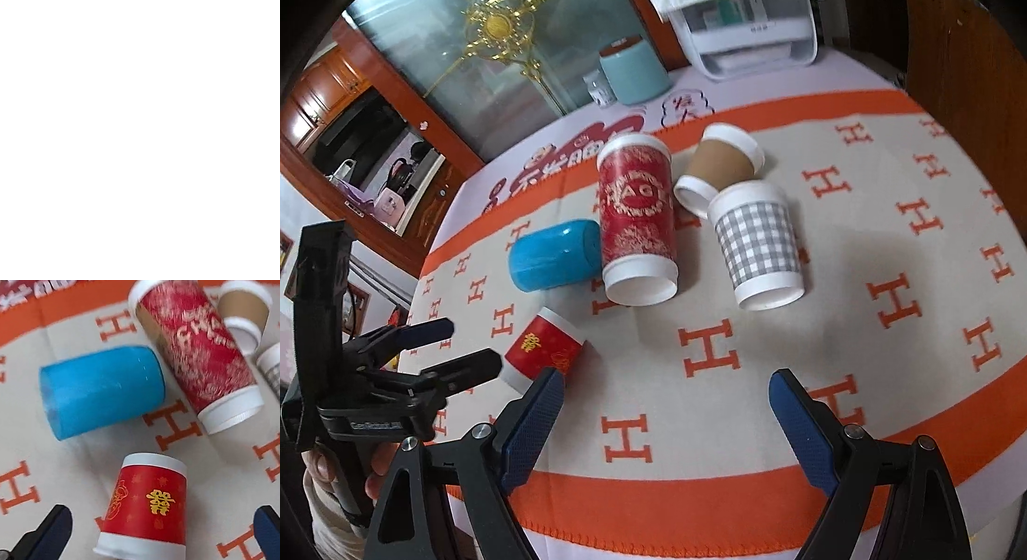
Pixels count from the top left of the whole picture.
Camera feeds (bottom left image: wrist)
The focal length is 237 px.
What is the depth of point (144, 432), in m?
0.234
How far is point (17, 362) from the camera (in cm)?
24.3
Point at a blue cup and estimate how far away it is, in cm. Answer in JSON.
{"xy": [101, 390], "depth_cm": 18.2}
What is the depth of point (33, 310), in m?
0.271
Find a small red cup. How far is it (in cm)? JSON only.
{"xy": [148, 510], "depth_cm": 15.4}
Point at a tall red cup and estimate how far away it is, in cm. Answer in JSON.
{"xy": [193, 348], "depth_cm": 19.3}
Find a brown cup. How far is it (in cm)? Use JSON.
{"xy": [244, 311], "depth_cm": 23.1}
